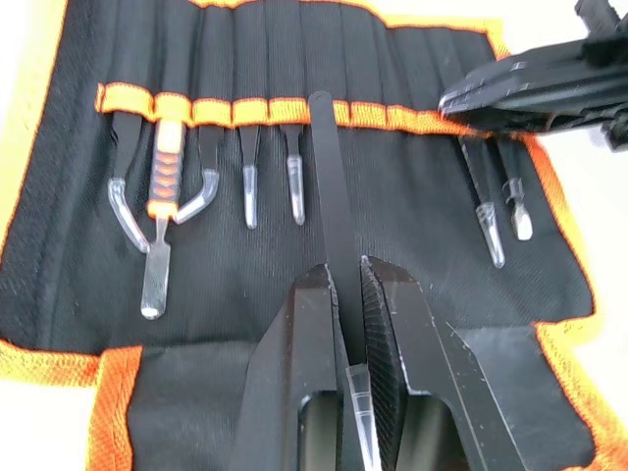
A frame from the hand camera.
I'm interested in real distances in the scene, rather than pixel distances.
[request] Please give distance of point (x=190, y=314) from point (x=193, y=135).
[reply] Around 2.9 in, point to point.
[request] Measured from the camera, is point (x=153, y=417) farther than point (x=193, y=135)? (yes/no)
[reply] no
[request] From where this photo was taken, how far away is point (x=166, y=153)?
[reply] Its depth is about 5.9 in.
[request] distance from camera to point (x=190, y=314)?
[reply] I'd estimate 5.1 in.
